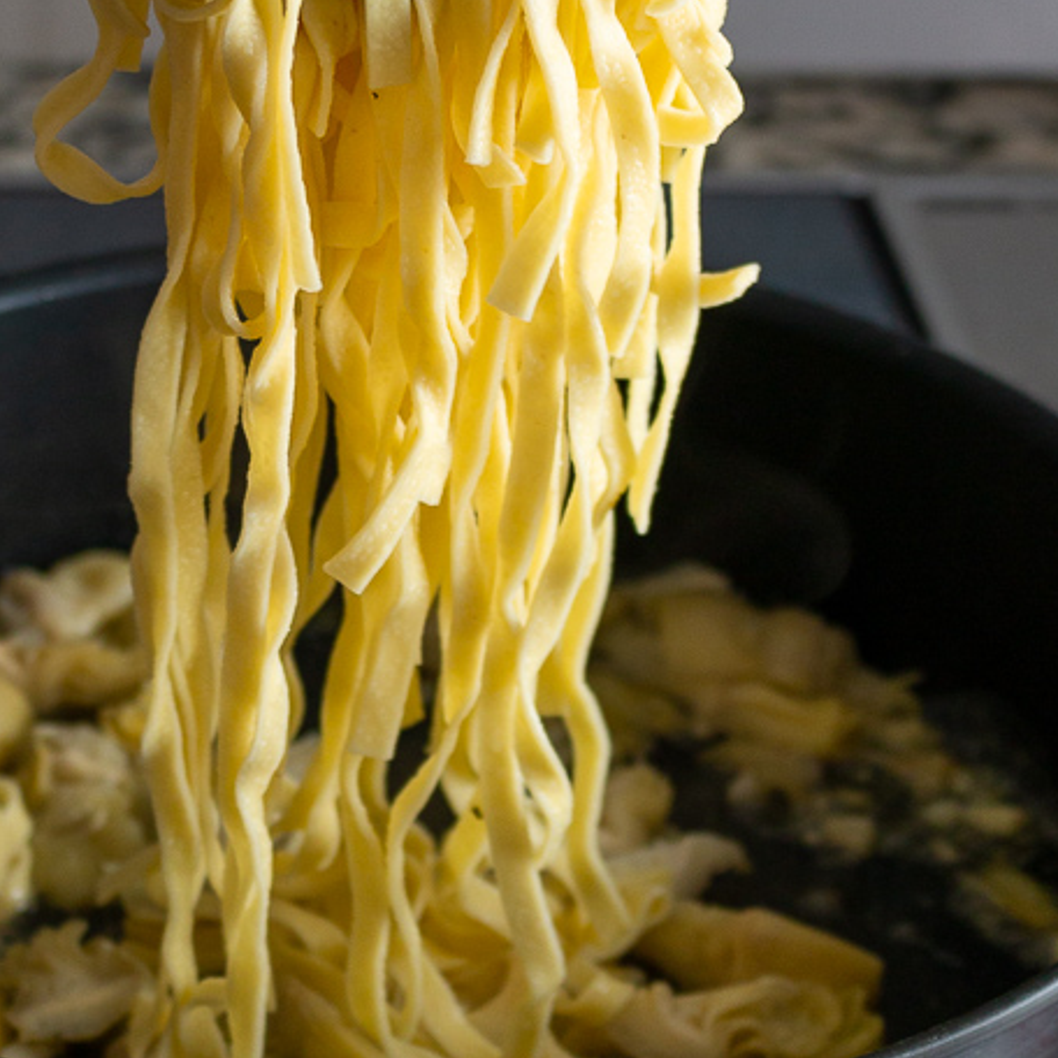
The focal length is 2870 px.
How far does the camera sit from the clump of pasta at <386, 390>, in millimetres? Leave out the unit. 476
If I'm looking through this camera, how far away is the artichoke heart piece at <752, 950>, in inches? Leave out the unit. 20.7
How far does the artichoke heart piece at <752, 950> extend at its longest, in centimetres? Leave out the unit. 4.4
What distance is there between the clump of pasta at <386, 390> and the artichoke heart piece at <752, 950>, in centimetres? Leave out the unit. 13.3
